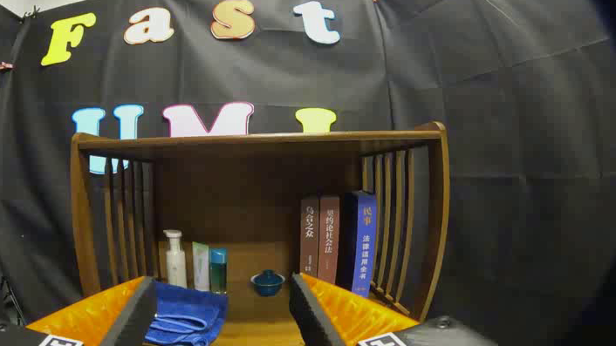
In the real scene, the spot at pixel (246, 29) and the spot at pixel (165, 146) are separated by 99.7 centimetres, point to point.
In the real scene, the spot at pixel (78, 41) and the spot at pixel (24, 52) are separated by 33.4 centimetres, point to point.
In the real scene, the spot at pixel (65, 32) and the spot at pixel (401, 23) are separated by 167.6 centimetres, point to point.
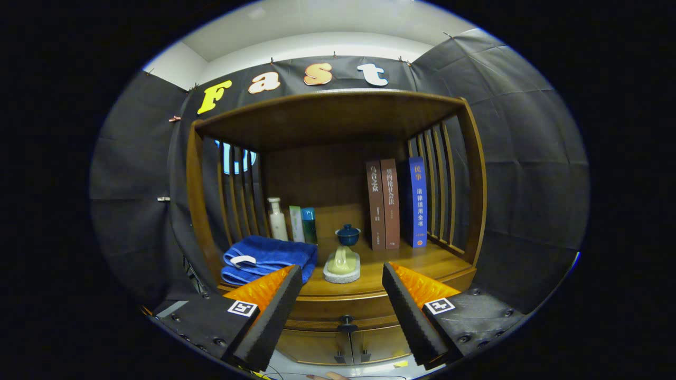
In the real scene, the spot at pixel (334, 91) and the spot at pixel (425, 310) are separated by 30.7 centimetres, point to point.
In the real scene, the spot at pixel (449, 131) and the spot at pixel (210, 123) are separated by 110.8 centimetres, point to point.
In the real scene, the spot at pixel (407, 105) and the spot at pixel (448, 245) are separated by 37.6 centimetres, point to point.
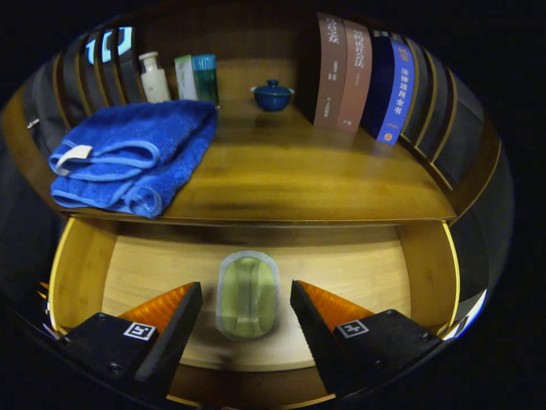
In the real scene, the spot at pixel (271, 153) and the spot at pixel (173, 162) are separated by 10.6 centimetres, point to point.
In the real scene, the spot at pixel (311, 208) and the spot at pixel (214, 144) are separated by 14.6 centimetres, point to point.
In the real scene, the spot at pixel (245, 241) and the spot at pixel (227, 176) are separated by 11.9 centimetres, point to point.
